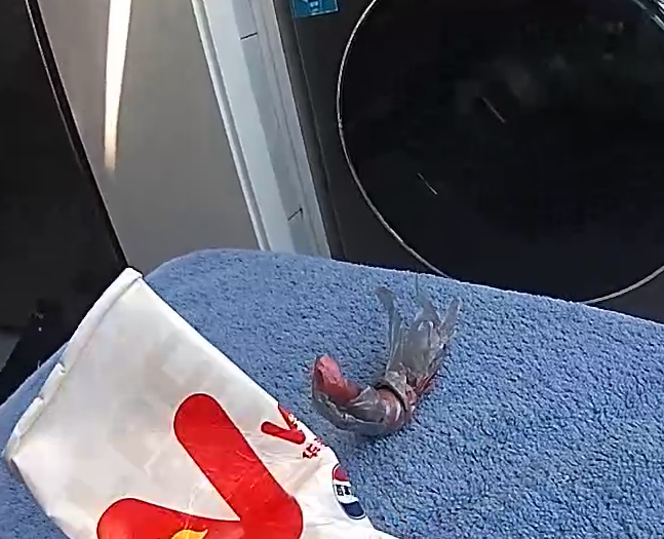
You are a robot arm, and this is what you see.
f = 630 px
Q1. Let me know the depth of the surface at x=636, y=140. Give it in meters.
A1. 0.65 m

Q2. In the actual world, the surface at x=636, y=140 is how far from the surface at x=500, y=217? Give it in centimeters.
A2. 21 cm

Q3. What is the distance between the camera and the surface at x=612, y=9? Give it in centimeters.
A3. 59 cm

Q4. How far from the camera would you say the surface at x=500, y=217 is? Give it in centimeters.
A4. 79 cm

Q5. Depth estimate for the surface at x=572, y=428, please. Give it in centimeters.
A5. 26 cm

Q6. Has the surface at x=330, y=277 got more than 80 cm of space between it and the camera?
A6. No

